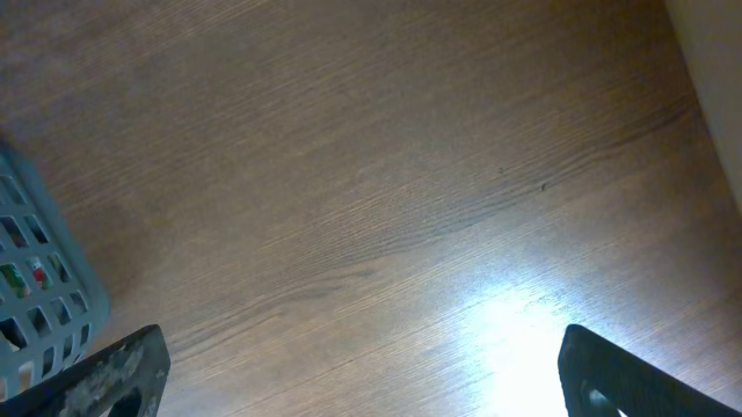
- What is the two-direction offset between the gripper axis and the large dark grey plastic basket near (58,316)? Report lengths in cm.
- left: 23.8 cm and down: 12.4 cm
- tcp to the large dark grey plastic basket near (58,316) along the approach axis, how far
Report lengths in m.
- around 0.152 m
